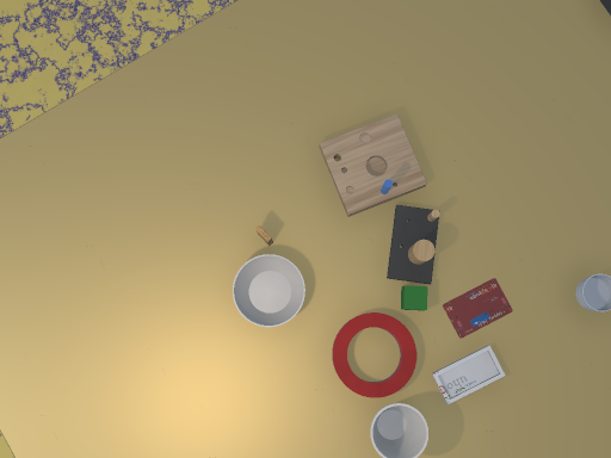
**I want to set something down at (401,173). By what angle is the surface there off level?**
around 0°

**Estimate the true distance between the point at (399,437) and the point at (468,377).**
around 12.7 cm

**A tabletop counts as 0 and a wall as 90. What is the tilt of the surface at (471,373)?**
around 0°

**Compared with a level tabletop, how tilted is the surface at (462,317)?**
around 0°

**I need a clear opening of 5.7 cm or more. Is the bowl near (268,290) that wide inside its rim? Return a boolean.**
true

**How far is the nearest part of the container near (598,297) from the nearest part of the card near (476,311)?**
around 9.3 cm

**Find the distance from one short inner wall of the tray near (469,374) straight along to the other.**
around 7.9 cm

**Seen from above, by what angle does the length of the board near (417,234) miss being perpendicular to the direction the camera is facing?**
around 82°

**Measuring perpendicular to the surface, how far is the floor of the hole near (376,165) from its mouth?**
around 1.3 cm

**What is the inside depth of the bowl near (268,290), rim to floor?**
around 3.4 cm

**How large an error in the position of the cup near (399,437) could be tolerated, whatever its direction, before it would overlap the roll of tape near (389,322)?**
around 1.3 cm

